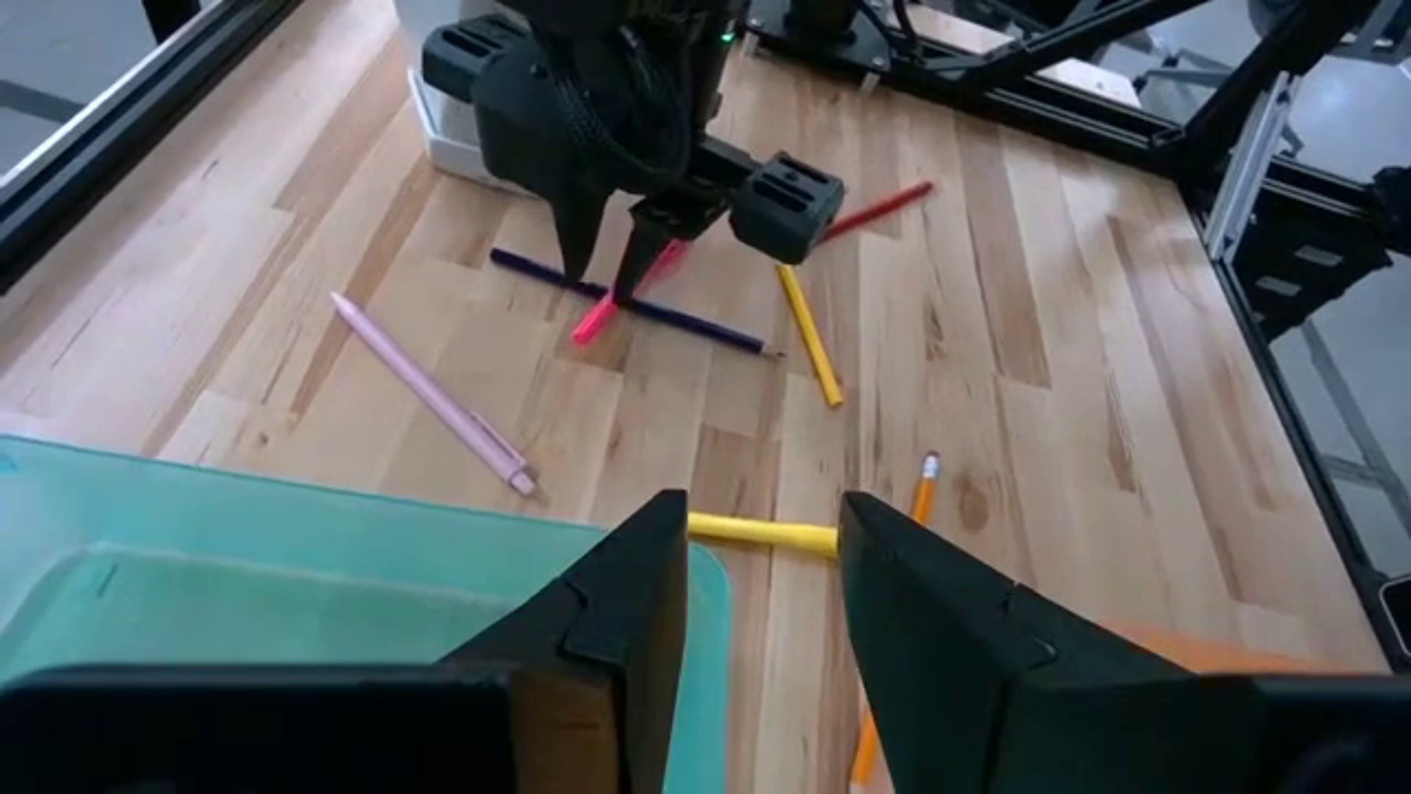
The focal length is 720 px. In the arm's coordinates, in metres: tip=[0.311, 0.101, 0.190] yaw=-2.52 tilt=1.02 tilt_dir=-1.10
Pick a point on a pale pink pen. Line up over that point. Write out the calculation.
Pale pink pen: pixel (468, 426)
Where the gripper would land: (614, 773)
Offset right in the image: about -0.081 m
Offset up in the image: about 0.141 m
Image right, in the arm's axes = (cos(yaw), sin(yaw)) = (cos(-2.52), sin(-2.52)) = (-0.813, -0.582)
Image up, in the arm's axes = (-sin(yaw), cos(yaw)) = (0.582, -0.813)
Move = offset right * image right + offset up * image up = -0.081 * (-0.813, -0.582) + 0.141 * (0.582, -0.813) = (0.148, -0.067) m
Target = tip + move = (0.311, 0.101) + (0.148, -0.067) = (0.459, 0.034) m
Distance to move = sqrt(0.148^2 + (-0.067)^2) = 0.162 m
Lined up before moving (within 0.02 m)? 0.162 >= 0.02, so no
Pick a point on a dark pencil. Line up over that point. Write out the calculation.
Dark pencil: pixel (673, 318)
Where the gripper would land: (614, 773)
Offset right in the image: about 0.014 m
Offset up in the image: about 0.230 m
Image right, in the arm's axes = (cos(yaw), sin(yaw)) = (cos(-2.52), sin(-2.52)) = (-0.813, -0.582)
Image up, in the arm's axes = (-sin(yaw), cos(yaw)) = (0.582, -0.813)
Move = offset right * image right + offset up * image up = 0.014 * (-0.813, -0.582) + 0.230 * (0.582, -0.813) = (0.122, -0.195) m
Target = tip + move = (0.311, 0.101) + (0.122, -0.195) = (0.433, -0.094) m
Distance to move = sqrt(0.122^2 + (-0.195)^2) = 0.230 m
Lined up before moving (within 0.02 m)? 0.230 >= 0.02, so no
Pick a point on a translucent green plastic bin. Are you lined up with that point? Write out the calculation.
Translucent green plastic bin: pixel (179, 563)
Where the gripper would land: (614, 773)
Offset right in the image: about -0.173 m
Offset up in the image: about 0.064 m
Image right, in the arm's axes = (cos(yaw), sin(yaw)) = (cos(-2.52), sin(-2.52)) = (-0.813, -0.582)
Image up, in the arm's axes = (-sin(yaw), cos(yaw)) = (0.582, -0.813)
Move = offset right * image right + offset up * image up = -0.173 * (-0.813, -0.582) + 0.064 * (0.582, -0.813) = (0.178, 0.049) m
Target = tip + move = (0.311, 0.101) + (0.178, 0.049) = (0.489, 0.150) m
Distance to move = sqrt(0.178^2 + 0.049^2) = 0.185 m
Lined up (within 0.02 m)? 0.185 >= 0.02, so no
